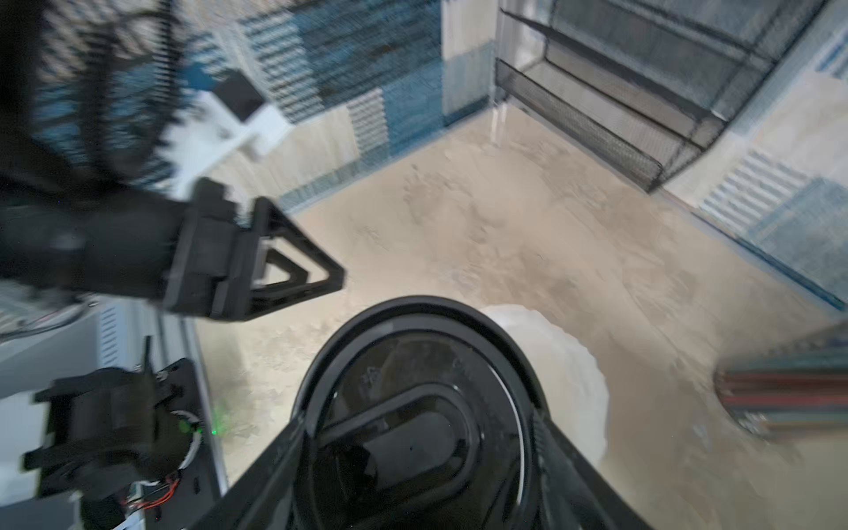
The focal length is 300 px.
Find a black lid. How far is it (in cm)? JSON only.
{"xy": [419, 396], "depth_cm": 9.5}
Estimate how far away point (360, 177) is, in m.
0.58
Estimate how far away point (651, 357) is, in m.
0.37
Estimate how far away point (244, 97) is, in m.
0.20
